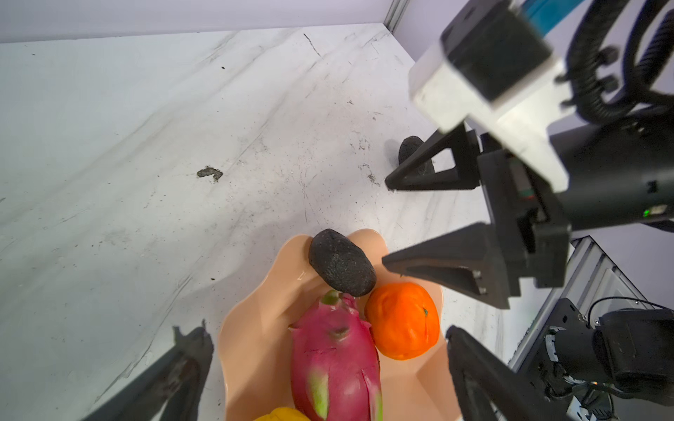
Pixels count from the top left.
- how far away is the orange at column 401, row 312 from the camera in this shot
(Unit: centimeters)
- Depth: 22.9 centimeters.
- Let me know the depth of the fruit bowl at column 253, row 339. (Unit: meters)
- Depth: 0.228 meters.
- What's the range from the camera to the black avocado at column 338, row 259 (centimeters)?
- 23.5 centimeters.
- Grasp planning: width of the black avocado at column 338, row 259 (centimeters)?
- It measures about 4.6 centimeters.
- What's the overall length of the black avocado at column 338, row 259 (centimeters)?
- around 8.5 centimeters
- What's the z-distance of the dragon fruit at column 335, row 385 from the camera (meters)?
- About 0.190 meters from the camera.
